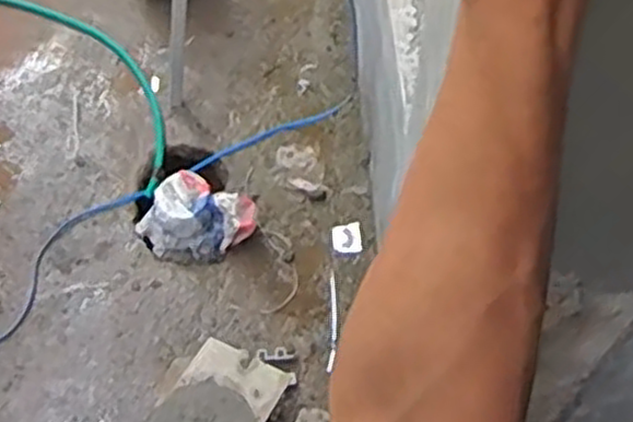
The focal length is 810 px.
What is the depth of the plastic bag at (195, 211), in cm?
183.9
